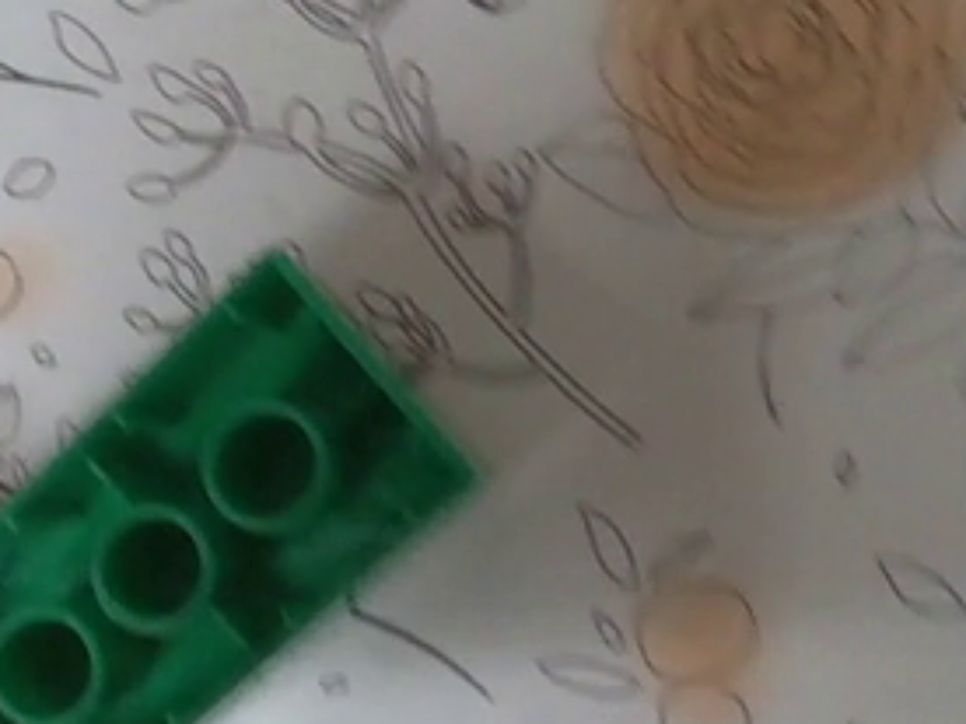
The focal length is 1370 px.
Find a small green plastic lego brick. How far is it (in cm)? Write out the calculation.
Pixel: (264, 470)
Endpoints: (57, 459), (250, 672)
Apparent size = √((250 - 57)² + (672 - 459)²) = 287 px
True size ≈ 3.0 cm
Distance = focal length · true size / apparent size = 1370 · 3.0 / 287 = 14.3 cm
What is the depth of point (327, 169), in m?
0.160
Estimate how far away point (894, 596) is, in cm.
14.7
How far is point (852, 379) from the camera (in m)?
0.148
